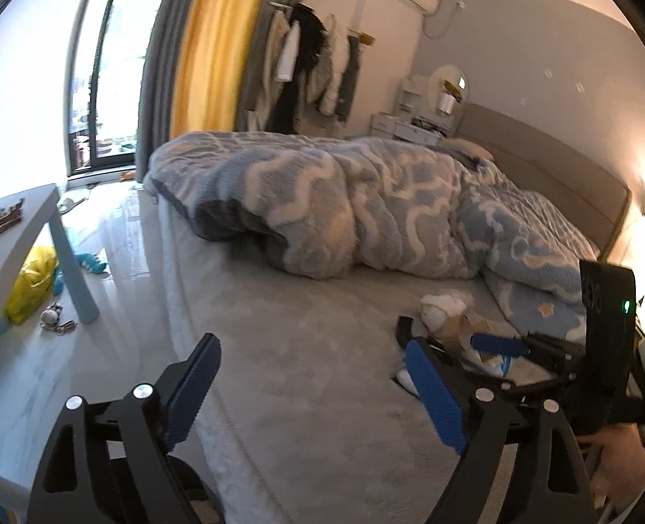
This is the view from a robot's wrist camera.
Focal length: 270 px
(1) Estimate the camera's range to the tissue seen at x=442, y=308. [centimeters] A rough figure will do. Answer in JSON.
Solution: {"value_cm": 30}
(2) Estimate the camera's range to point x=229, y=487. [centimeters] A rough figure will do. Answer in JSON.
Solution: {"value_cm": 17}
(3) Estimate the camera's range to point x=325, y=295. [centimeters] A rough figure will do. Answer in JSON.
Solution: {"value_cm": 33}
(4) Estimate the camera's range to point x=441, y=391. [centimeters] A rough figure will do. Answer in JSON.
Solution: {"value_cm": 8}
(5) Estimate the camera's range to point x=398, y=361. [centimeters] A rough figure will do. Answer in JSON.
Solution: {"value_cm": 26}
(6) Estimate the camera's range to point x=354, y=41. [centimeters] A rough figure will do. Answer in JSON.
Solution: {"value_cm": 148}
